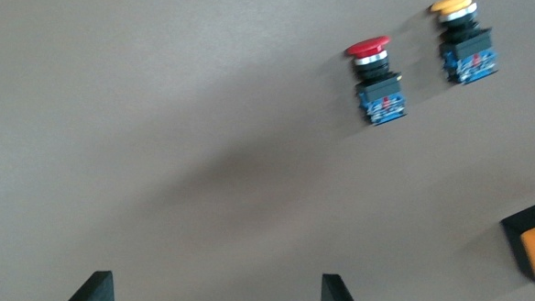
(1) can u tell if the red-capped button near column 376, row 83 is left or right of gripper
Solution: right
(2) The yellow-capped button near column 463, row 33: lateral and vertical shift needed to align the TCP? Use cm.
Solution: right 21.4 and up 15.1
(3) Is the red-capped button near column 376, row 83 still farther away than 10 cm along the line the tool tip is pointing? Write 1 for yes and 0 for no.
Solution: 1
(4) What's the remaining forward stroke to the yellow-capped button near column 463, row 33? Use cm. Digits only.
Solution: 17.6
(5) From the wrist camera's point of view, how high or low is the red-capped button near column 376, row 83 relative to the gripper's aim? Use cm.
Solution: up 10.5
